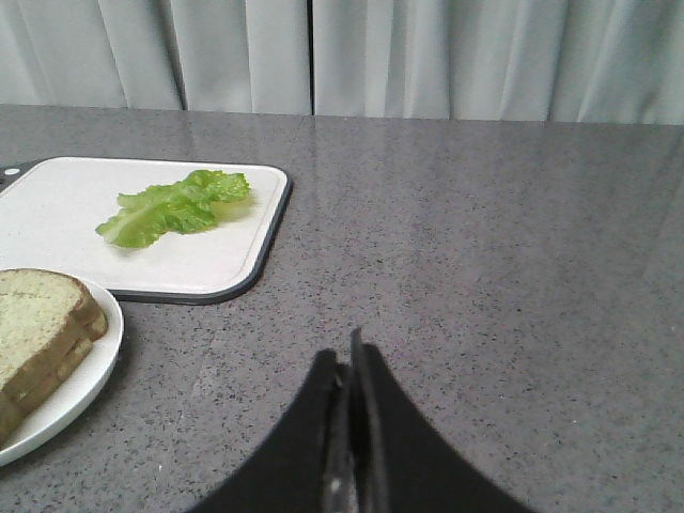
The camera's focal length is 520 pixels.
How far off are the gripper fingertips from the bread at (53,320)? Tell me briefly.
Close to 31.3 cm.
how much left or right till im lined up with the lettuce at (186,205)
Tell me briefly.
Roughly 15.7 cm to the left.
How much farther forward along the gripper's pointing direction is the lettuce at (186,205) than the fingertips? Tell me briefly.
Close to 40.2 cm.
